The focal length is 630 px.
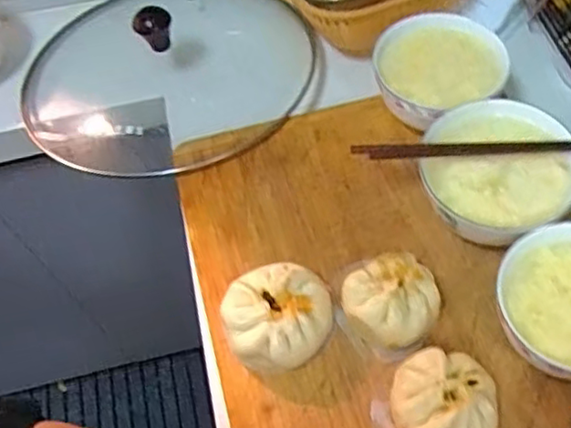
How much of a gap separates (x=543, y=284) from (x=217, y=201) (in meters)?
0.31

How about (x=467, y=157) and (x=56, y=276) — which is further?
(x=56, y=276)

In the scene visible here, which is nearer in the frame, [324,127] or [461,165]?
[461,165]

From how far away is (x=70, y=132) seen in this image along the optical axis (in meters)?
0.78

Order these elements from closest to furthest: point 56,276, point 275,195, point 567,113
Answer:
point 275,195 < point 567,113 < point 56,276

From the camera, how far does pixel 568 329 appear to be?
45.9 cm

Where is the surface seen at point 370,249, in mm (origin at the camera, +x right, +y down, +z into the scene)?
(81, 34, 583)

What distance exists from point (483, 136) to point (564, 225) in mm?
105

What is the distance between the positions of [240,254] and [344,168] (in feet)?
0.43

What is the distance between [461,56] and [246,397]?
1.229ft

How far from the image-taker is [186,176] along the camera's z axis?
24.93 inches

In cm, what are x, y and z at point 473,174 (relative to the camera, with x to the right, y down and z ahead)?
(16.1, -3.3, 53.1)

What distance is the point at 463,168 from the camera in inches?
20.96

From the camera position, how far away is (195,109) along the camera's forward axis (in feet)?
2.69

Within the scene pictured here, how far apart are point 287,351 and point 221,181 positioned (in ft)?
0.67

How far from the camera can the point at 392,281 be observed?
1.630 feet

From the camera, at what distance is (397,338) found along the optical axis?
0.49m

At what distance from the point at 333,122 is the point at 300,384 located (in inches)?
10.95

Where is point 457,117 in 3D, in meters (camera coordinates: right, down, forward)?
(0.151, -0.083, 0.548)

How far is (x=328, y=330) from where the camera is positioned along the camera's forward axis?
1.700ft

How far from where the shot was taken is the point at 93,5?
2.738ft

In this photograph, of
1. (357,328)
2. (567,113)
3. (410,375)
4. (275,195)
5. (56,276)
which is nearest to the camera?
(410,375)
